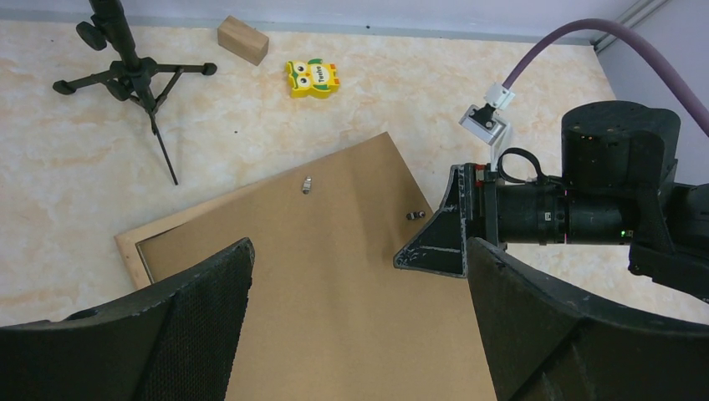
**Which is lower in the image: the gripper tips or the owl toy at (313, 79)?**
the gripper tips

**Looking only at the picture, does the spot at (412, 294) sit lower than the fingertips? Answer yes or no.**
yes

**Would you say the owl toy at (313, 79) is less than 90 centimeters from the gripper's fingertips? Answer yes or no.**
yes

